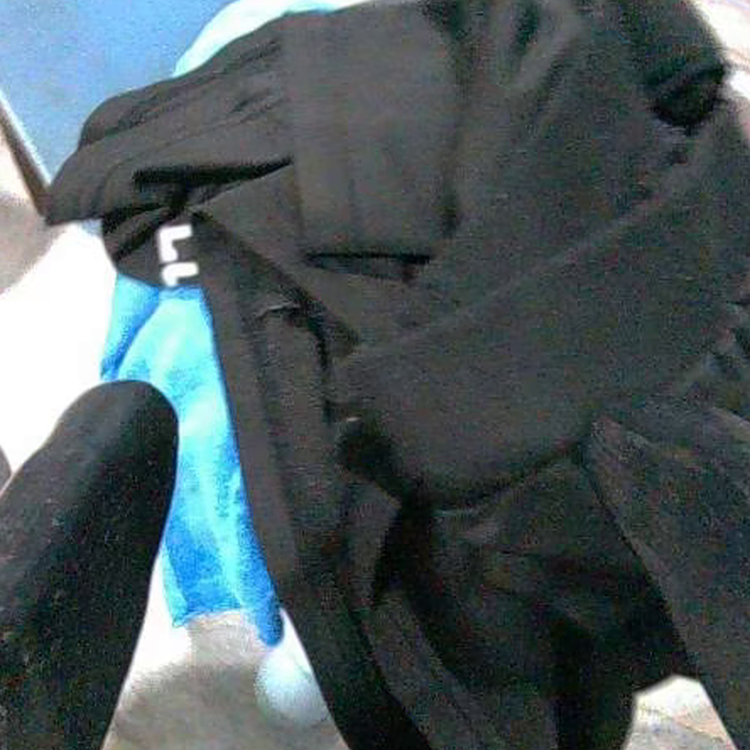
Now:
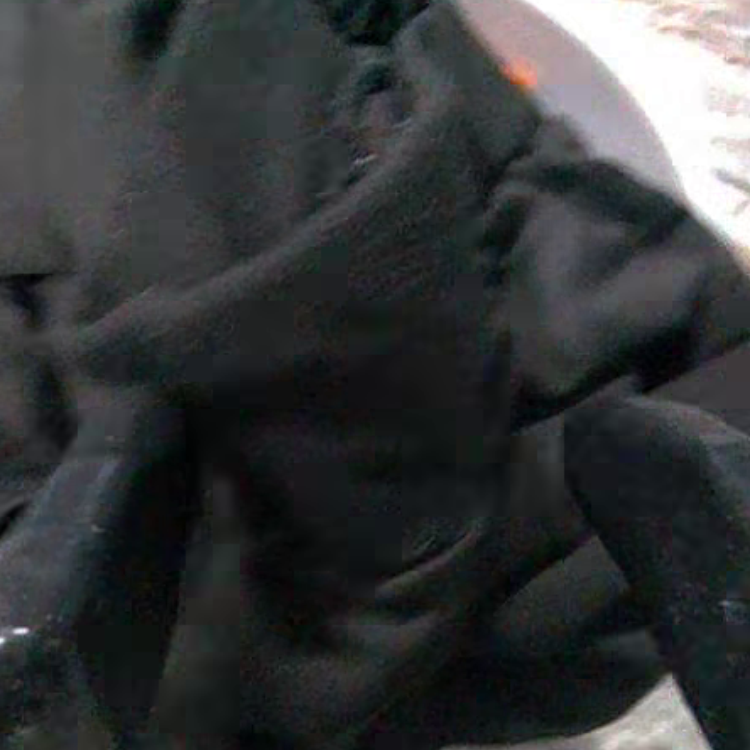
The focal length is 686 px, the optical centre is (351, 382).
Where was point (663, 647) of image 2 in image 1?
on the gripper
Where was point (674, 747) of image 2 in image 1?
out of view
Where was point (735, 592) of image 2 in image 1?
on the gripper
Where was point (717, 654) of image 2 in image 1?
on the gripper
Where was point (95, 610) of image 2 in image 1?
on the gripper
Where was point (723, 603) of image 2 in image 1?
on the gripper
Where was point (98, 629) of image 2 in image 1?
on the gripper
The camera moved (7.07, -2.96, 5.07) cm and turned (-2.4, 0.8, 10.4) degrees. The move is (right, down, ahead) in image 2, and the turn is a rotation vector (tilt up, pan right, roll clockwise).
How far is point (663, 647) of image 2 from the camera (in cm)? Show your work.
Match in image 1: it moves with the camera, so can't triangulate
Depth ≈ 7.9 cm
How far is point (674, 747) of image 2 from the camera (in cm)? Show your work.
Match in image 1: out of view, so can't triangulate
Depth ≈ 70.4 cm
